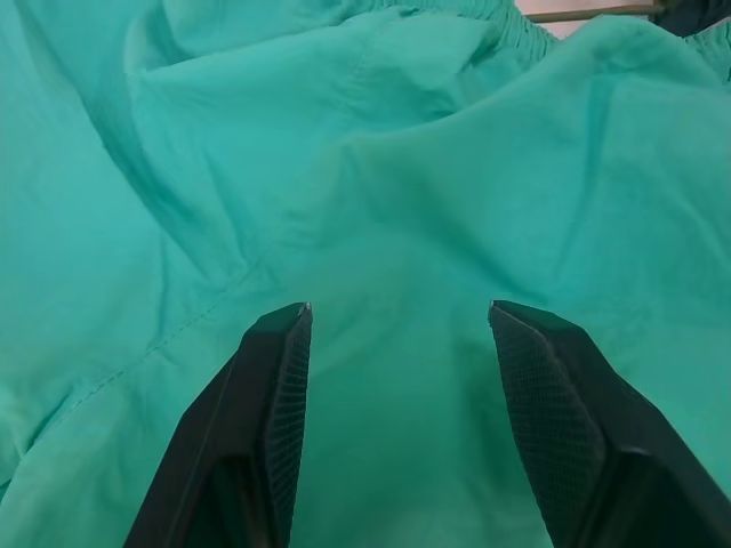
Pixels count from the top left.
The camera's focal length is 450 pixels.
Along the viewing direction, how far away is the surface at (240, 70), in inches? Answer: About 5.2 inches.
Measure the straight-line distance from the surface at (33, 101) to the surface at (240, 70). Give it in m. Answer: Estimated: 0.063 metres.
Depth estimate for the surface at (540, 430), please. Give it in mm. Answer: That's 77 millimetres.
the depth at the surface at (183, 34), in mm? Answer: The camera is 146 millimetres from the surface at (183, 34).
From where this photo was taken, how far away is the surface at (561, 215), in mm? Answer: Depth: 120 millimetres.
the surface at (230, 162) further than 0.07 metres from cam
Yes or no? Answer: yes
